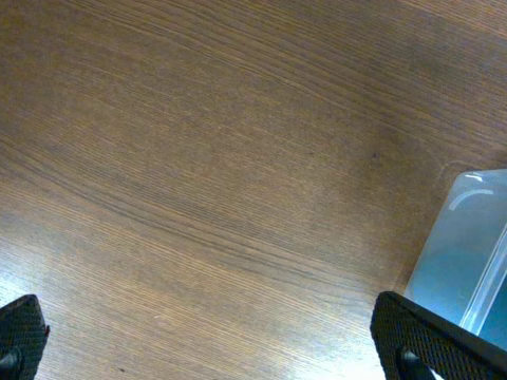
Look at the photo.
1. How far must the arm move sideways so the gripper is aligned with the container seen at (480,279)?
165 millimeters to the right
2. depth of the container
208 millimeters
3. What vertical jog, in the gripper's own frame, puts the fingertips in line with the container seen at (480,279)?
68 millimeters down
